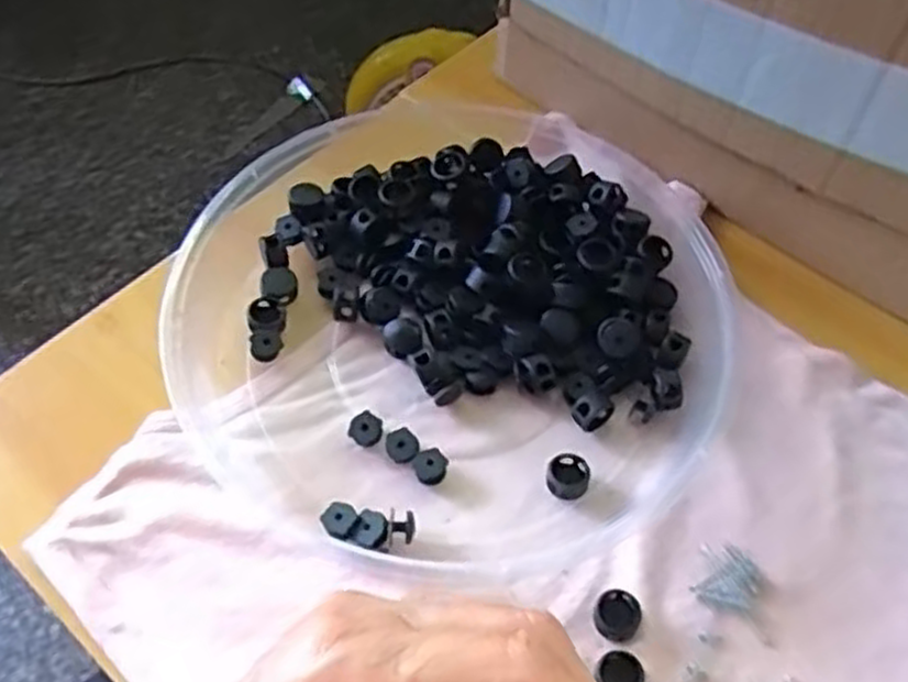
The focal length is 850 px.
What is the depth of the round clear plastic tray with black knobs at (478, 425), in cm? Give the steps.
Endpoints: (157, 333), (735, 333)
Actual span ~ 25.7 cm
Span in pixels = 735 - 157 = 578 px
Distance = focal length * actual span / span in pixels = 850 * 25.7 / 578 = 37.8 cm
